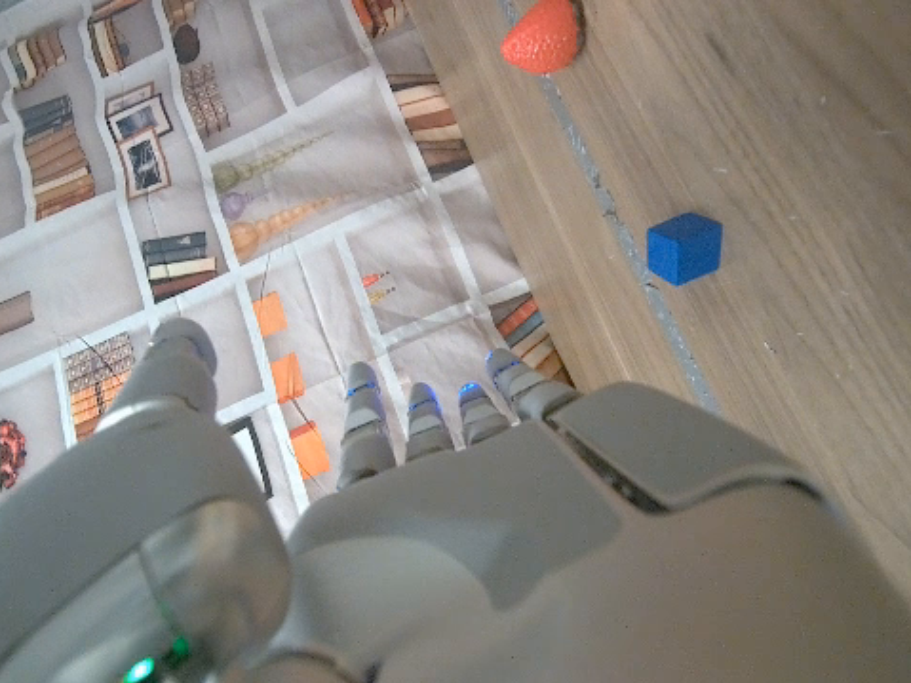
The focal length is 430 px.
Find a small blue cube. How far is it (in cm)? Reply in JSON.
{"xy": [685, 248], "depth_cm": 22.4}
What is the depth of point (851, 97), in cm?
14.9
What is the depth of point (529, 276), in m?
0.562
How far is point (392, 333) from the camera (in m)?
0.580
